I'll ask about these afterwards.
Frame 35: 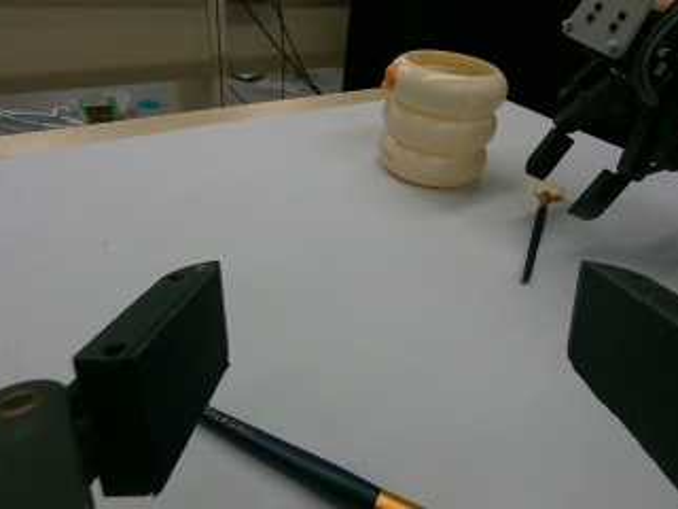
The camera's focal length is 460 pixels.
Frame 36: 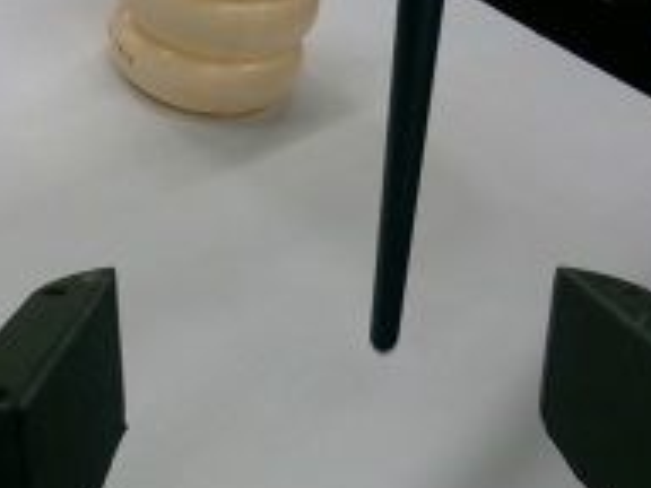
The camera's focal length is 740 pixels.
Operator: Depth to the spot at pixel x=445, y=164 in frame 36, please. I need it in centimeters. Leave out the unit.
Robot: 39.9
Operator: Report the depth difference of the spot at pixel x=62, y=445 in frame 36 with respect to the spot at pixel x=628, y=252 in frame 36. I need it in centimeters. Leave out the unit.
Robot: -30.9
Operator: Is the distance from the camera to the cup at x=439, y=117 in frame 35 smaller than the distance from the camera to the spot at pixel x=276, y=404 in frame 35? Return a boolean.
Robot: False
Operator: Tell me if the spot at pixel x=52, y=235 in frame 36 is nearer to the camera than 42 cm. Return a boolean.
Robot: True
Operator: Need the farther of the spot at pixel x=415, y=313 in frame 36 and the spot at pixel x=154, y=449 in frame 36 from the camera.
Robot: spot at pixel x=415, y=313 in frame 36
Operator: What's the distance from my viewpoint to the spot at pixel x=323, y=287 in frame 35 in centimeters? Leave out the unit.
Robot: 29.2
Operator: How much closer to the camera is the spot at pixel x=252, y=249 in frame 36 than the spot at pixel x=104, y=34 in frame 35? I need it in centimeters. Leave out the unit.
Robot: 112.2
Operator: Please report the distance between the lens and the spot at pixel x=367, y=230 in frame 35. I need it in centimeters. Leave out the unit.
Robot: 34.9
